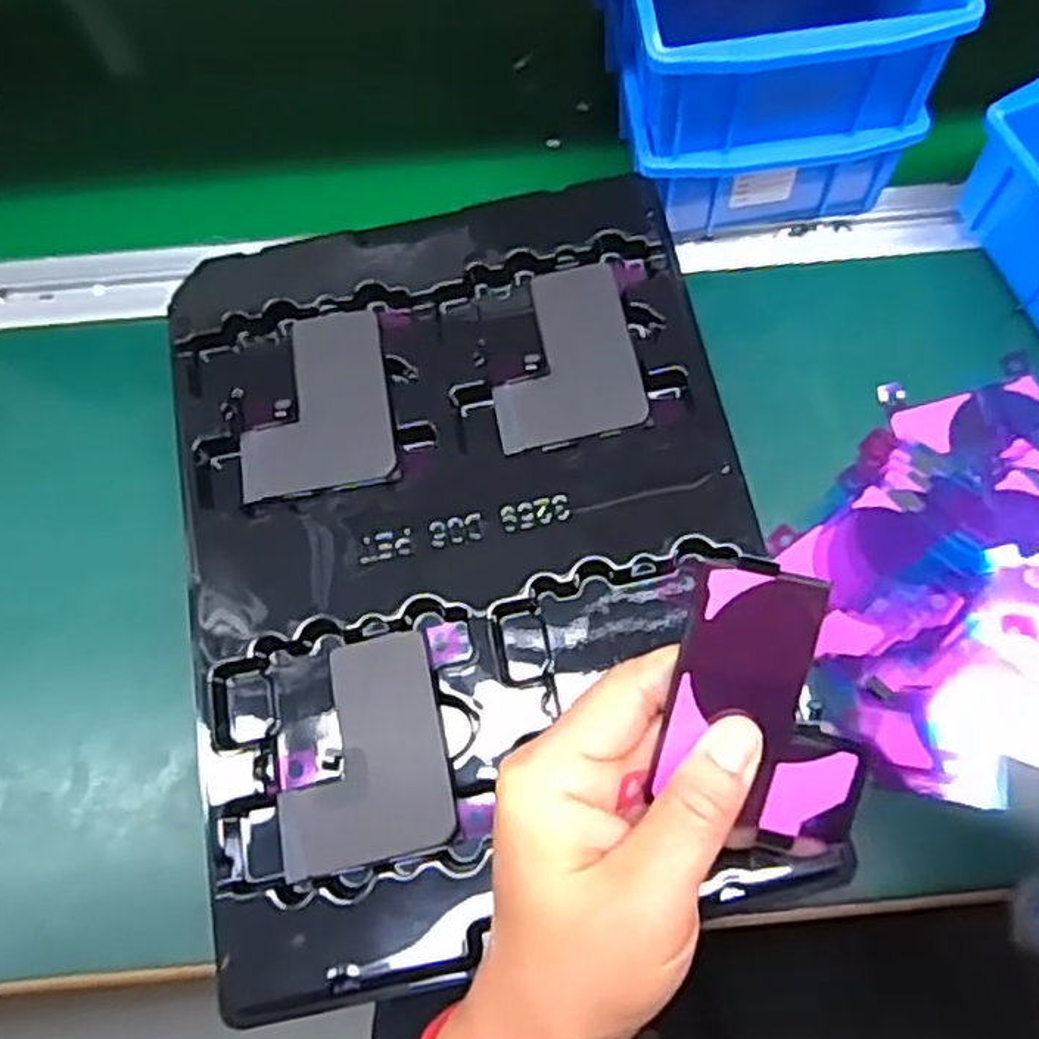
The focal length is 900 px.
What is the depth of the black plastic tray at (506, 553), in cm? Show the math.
Opposite edges: (463, 209), (458, 982)
Physical size ≈ 29.3 cm
Size in pixels = √((463 − 458)² + (982 − 209)²) = 773 px
Distance from the camera = focal length × physical size ÷ size in pixels = 900 × 29.3 ÷ 773 = 34.1 cm
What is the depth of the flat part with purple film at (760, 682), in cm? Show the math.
Opposite edges: (744, 565), (744, 853)
Physical size ≈ 8.2 cm
Size in pixels = 853 − 565 = 288 px
Distance from the camera = focal length × physical size ÷ size in pixels = 900 × 8.2 ÷ 288 = 25.6 cm
